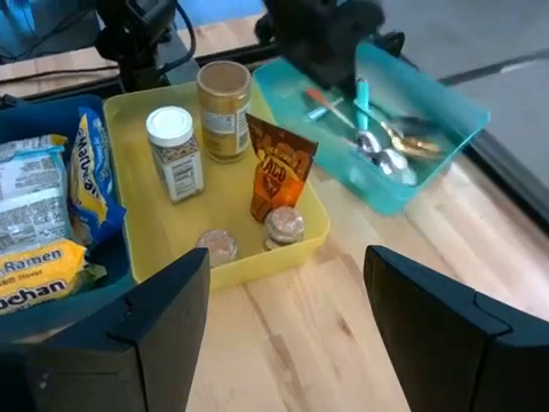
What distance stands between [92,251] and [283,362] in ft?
0.722

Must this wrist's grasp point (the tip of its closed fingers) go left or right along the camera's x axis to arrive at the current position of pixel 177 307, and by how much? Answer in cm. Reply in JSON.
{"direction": "left", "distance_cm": 2.6}

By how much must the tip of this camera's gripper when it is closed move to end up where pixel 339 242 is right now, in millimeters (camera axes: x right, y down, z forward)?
(66, 23, 314)

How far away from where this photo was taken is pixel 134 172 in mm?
452

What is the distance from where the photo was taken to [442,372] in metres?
0.077

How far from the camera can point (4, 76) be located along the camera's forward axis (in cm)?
54.0

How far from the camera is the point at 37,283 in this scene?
10.46 inches

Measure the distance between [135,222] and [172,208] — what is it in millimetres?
44

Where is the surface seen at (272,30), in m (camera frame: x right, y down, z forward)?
(-0.002, -0.185, 0.388)

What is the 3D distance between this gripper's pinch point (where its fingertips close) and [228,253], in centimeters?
23.4

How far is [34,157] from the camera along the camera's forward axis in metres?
0.345

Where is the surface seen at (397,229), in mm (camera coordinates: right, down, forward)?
(143, 27, 439)

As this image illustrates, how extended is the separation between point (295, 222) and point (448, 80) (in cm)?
204.0

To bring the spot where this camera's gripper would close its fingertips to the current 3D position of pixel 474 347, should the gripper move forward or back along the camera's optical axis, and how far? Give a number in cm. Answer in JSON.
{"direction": "back", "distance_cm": 4.2}

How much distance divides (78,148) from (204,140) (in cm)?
14.7

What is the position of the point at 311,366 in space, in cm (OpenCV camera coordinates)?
(3.4, 14.8, 34.4)

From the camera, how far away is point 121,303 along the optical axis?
0.070 m

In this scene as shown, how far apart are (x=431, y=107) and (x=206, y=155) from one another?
31.3 cm

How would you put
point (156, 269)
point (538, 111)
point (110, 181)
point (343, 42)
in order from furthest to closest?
1. point (538, 111)
2. point (156, 269)
3. point (110, 181)
4. point (343, 42)

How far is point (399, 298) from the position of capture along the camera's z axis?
0.093 m

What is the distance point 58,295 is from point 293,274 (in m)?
0.220

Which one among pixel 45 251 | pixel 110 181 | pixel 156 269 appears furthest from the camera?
pixel 156 269

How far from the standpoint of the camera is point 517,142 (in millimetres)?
1796

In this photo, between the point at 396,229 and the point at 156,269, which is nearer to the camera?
the point at 156,269

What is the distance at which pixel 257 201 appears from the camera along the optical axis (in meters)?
0.416

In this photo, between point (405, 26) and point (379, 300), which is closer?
point (379, 300)

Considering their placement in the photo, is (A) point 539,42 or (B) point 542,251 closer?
(B) point 542,251
